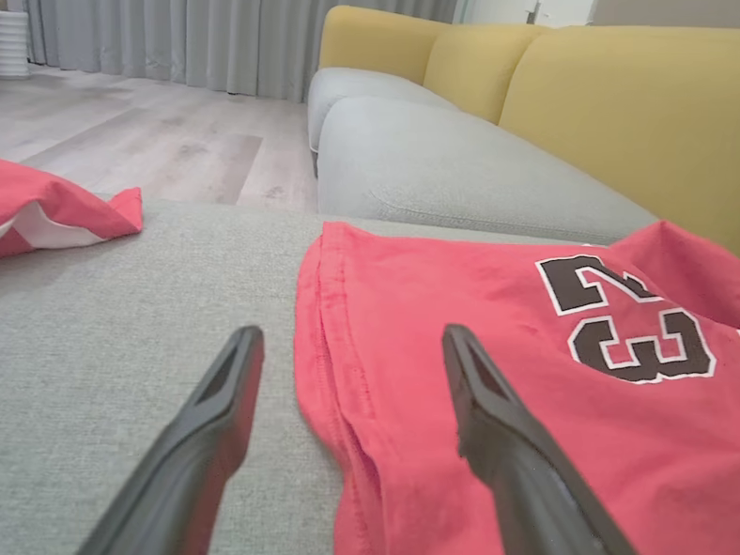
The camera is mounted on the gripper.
Quick one: the surface at (543, 87) or the surface at (34, 131), which is farther out from the camera?
=> The surface at (34, 131)
Does the surface at (397, 113) lie farther from the camera than the surface at (492, 146)?
=> Yes
how far away is the surface at (593, 39) from the camera in this shot
In feet, please.
=> 4.1 feet
closest to cam between the surface at (474, 22) and the surface at (336, 199)?
=> The surface at (336, 199)
Compute the norm of the vector from the surface at (593, 39) to the surface at (336, 199). In feet, please.
=> 2.9 feet
Estimate the real-world distance between the surface at (492, 146) and the surface at (34, 131). In feet, please.
=> 6.0 feet
how far away is the surface at (474, 22) from the surface at (543, 87)
In feet, please.
=> 6.3 feet
